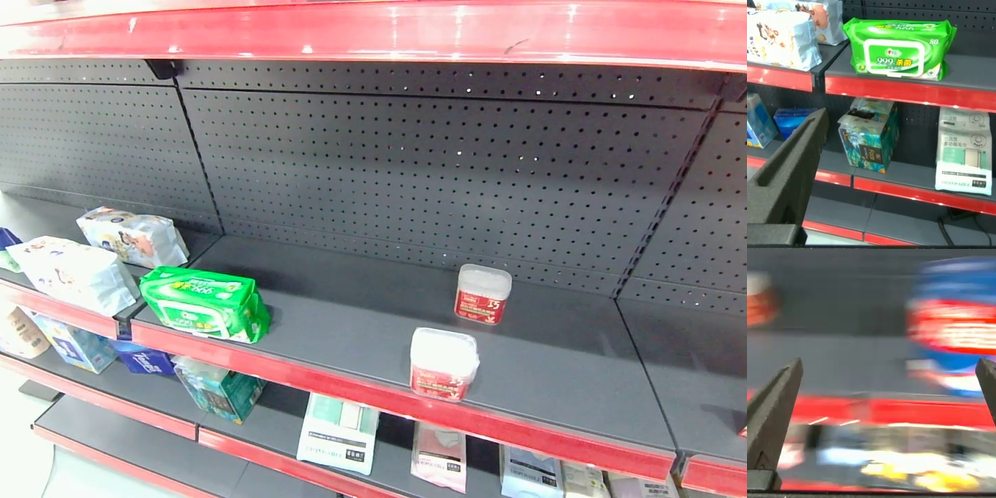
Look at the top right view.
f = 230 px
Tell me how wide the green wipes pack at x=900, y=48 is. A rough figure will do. 11 centimetres.
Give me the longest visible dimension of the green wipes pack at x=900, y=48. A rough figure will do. 18 centimetres.
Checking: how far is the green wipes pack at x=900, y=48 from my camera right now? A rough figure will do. 41 centimetres.
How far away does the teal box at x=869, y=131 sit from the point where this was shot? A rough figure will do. 63 centimetres.
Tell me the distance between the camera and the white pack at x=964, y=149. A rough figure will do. 71 centimetres.
